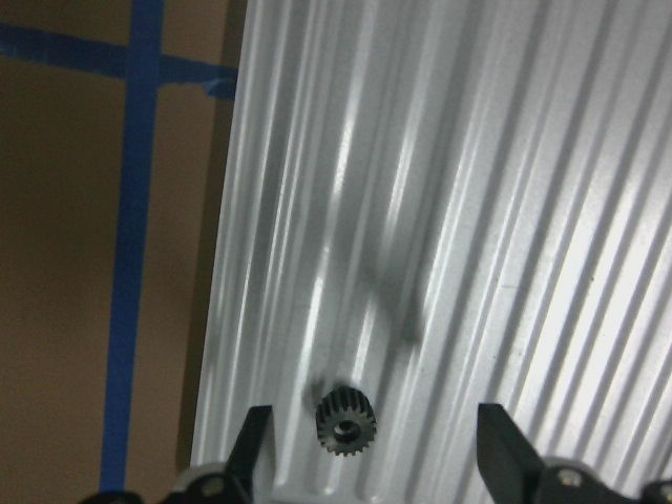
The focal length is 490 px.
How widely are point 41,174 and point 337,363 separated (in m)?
0.120

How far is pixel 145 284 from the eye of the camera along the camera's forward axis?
0.173 metres

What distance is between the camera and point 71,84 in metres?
0.155

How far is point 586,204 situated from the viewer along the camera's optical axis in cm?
16.3

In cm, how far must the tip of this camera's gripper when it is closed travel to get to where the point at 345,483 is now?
4.8

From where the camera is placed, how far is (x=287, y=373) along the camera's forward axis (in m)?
0.180

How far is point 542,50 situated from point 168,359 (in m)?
0.165

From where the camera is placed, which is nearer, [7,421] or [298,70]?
[298,70]

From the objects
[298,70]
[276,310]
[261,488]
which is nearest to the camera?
[261,488]

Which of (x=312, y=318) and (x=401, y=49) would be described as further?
(x=312, y=318)

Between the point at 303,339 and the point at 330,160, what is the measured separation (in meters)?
0.065

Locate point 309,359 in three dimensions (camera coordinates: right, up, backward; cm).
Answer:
(-1.1, -3.9, -17.9)

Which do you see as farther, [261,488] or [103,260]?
[103,260]

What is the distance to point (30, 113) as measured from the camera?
0.157 m

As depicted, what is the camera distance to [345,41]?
15.0cm

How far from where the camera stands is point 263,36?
5.82 inches

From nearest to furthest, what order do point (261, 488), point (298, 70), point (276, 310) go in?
1. point (261, 488)
2. point (298, 70)
3. point (276, 310)

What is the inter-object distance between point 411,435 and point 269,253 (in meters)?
0.089

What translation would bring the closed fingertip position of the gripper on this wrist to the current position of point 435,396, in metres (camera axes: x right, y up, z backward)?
(0.024, 0.004, -0.022)

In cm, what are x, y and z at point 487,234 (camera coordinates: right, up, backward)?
(5.1, 0.6, -16.6)

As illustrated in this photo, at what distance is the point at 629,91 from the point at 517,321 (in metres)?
0.083

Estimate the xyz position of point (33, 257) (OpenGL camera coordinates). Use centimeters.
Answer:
(-10.7, -0.2, -17.1)

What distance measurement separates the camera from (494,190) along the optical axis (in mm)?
162

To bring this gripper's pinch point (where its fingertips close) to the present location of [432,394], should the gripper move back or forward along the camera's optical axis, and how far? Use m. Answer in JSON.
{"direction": "forward", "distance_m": 0.022}

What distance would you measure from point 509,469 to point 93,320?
146 mm

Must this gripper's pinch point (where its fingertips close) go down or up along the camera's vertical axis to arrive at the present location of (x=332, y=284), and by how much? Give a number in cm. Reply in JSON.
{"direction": "up", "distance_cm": 4.6}

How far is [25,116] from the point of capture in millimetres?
158
